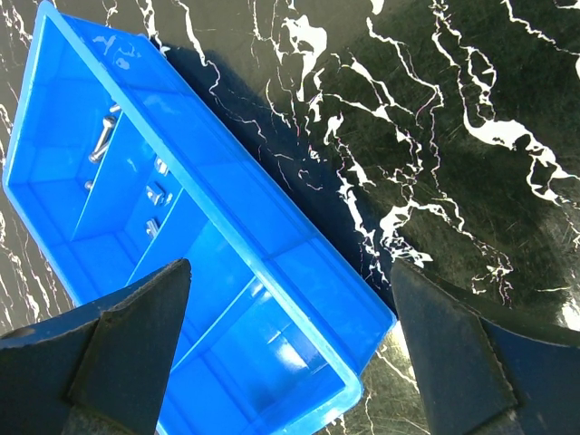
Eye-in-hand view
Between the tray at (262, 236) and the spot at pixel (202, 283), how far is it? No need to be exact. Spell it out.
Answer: fifteen centimetres
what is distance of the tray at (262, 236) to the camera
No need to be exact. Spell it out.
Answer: twenty-two centimetres
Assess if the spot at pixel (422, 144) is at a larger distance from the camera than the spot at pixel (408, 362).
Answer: no
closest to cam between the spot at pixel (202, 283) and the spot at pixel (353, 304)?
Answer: the spot at pixel (353, 304)
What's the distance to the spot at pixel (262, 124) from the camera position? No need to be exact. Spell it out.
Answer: twenty-eight centimetres
